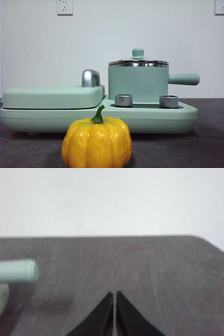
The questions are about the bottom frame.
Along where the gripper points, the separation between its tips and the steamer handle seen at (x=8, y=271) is 4.6 inches.
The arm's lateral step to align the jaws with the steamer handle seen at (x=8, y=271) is 5.4 inches to the left.
